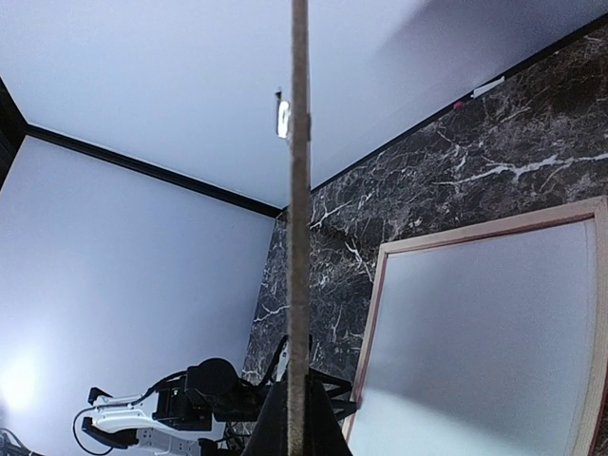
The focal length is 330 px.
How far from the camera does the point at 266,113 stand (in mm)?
624

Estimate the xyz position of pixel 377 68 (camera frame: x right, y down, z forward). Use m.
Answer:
(0.124, -0.241, 0.441)

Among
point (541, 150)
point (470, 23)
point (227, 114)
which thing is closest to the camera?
point (541, 150)

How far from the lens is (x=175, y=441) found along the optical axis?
58.5cm

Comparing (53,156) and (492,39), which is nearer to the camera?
(492,39)

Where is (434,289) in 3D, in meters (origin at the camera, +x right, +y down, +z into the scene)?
(0.176, 0.076, 0.381)

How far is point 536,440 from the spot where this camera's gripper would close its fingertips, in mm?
271

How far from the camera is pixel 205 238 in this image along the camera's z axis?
3.349 feet

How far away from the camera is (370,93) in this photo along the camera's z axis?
0.50 meters

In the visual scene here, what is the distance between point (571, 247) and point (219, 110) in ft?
2.12

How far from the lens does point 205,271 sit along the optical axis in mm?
998

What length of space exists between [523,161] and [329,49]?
0.31 metres

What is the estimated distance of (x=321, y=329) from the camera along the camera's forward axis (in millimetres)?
602

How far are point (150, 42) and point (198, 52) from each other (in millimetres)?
91

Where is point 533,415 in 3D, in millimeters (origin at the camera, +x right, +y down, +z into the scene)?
(215, 169, 205)

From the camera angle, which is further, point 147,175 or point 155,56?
point 147,175

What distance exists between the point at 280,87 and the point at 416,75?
0.24m

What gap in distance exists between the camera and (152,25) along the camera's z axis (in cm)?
42.8

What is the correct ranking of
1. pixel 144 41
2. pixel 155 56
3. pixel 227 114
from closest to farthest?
pixel 144 41, pixel 155 56, pixel 227 114

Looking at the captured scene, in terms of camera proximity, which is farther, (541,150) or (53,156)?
(53,156)

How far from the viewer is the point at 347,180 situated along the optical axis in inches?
27.49

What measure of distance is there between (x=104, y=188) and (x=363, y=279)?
0.84 m

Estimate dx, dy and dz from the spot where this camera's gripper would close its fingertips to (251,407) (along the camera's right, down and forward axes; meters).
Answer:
(-0.061, 0.195, 0.309)

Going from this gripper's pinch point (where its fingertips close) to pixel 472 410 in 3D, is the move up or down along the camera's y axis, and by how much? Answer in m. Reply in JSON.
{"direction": "down", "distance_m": 0.137}

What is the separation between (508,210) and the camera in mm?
310

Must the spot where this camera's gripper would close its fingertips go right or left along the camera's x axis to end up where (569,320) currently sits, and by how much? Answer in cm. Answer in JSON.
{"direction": "right", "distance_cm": 24.2}

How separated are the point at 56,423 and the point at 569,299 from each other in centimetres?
121.2
